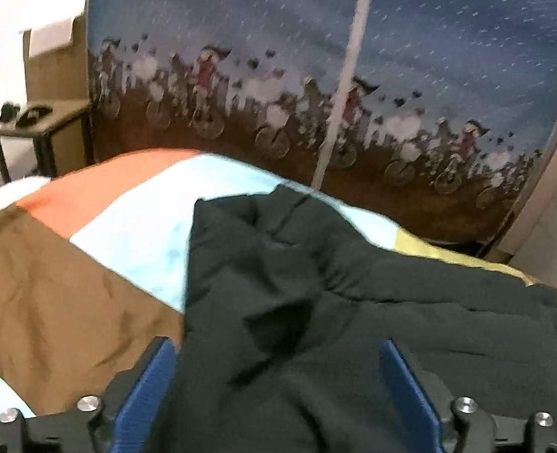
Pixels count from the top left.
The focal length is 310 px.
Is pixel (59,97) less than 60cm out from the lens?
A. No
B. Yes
A
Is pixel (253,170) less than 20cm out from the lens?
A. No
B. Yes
A
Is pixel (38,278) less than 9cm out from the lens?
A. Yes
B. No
B
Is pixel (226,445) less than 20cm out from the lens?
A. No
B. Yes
B
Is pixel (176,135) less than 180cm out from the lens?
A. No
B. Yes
B
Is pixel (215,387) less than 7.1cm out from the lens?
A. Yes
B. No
B
